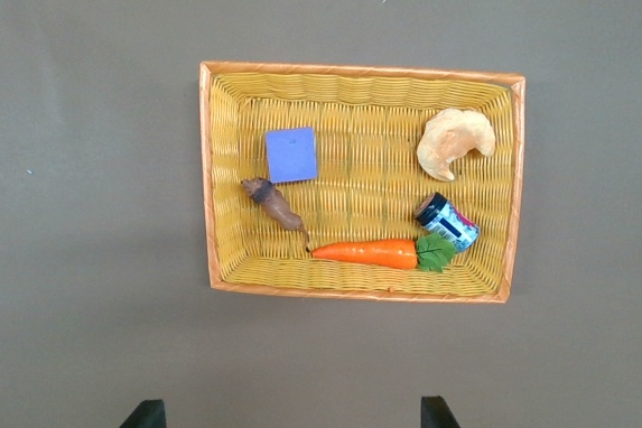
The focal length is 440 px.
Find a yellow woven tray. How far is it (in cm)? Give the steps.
Pixel: (368, 114)
Edges: (203, 177), (520, 188)
Size in pixels = sqrt((520 - 203)^2 + (188 - 177)^2) = 317 px
Real size: about 39.7 cm
Depth = focal length * real size / size in pixels = 440 * 39.7 / 317 = 55.1 cm
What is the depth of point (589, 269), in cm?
61.0
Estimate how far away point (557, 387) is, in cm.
63.8
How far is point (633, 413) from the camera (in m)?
0.642
